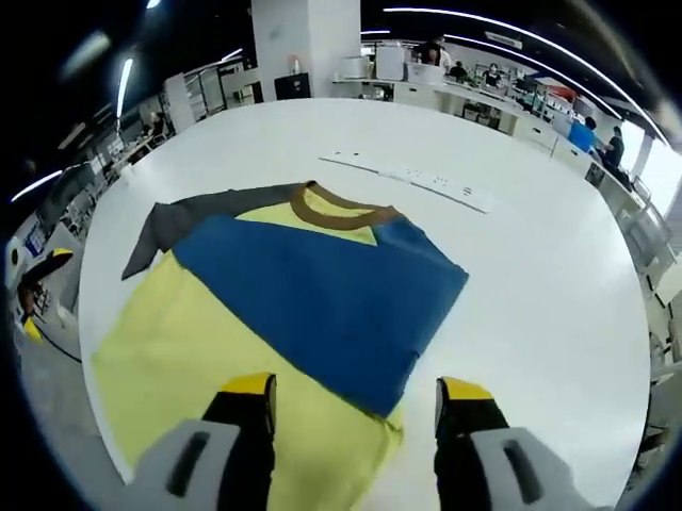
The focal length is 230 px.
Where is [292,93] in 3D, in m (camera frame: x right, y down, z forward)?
(-0.633, -1.929, 1.770)

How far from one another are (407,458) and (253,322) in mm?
159

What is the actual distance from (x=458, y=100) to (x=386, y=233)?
4329 millimetres

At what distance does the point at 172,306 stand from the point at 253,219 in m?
0.14

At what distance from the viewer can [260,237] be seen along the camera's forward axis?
0.750ft

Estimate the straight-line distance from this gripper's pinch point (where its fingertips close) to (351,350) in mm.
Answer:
30

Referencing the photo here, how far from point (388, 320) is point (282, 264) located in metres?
0.11

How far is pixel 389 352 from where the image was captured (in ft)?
0.50

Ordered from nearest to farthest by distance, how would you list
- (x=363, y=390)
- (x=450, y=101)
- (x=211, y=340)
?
(x=363, y=390) < (x=211, y=340) < (x=450, y=101)

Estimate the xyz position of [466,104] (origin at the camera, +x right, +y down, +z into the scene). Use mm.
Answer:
(2090, -3081, 2844)

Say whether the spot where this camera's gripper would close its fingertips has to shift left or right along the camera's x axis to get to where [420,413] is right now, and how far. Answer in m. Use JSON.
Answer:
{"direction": "right", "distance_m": 0.037}

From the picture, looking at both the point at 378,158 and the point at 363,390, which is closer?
the point at 363,390

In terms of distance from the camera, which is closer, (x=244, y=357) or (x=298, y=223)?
(x=244, y=357)

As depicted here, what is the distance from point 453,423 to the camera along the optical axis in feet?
0.22

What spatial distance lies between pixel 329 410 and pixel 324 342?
0.05 meters

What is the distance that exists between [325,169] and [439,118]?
1.678 feet

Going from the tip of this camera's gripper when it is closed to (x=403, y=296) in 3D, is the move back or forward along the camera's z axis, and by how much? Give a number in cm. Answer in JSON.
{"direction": "forward", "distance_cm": 5.2}

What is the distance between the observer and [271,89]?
1.96 m

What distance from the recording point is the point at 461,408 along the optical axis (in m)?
0.07

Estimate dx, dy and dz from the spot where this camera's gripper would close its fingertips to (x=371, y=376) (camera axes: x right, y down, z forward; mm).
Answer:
(2, 16, 15)

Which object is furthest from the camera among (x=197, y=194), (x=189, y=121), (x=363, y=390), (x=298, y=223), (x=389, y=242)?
(x=189, y=121)

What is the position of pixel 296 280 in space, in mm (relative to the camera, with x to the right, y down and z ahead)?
(-48, 7, 194)

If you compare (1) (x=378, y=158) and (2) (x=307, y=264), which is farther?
(1) (x=378, y=158)

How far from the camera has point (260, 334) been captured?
0.543 feet

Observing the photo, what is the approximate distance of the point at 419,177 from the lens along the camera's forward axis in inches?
12.04

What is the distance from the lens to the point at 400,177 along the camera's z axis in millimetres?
307

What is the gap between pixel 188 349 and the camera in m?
0.16
